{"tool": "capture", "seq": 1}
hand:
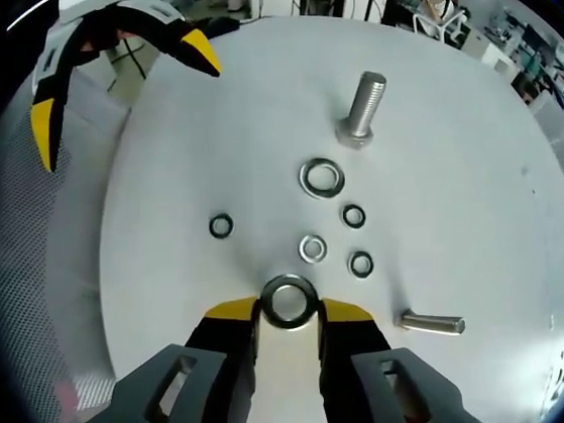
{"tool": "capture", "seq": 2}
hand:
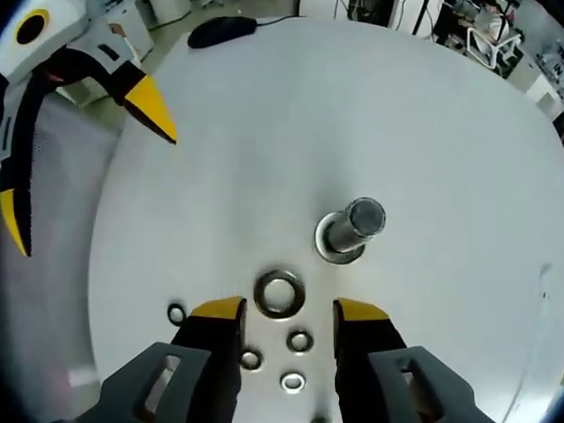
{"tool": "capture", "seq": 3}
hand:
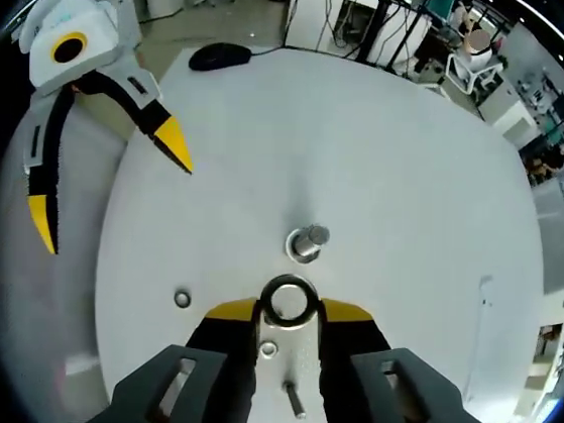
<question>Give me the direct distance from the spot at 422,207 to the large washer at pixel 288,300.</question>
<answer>0.22 meters</answer>
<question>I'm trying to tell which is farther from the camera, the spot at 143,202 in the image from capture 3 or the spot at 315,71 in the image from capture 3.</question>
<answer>the spot at 315,71 in the image from capture 3</answer>
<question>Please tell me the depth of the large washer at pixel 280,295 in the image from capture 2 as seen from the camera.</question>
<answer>0.14 meters</answer>
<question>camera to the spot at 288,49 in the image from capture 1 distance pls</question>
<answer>0.24 meters</answer>
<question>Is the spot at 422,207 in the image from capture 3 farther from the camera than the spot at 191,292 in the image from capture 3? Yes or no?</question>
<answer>yes</answer>
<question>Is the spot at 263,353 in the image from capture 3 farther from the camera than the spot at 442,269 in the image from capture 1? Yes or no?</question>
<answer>yes</answer>
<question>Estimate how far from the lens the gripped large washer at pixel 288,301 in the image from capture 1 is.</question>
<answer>0.13 meters</answer>
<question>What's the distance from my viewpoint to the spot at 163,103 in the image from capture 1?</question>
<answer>0.20 meters</answer>
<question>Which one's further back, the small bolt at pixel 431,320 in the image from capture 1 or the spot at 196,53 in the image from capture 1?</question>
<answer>the spot at 196,53 in the image from capture 1</answer>
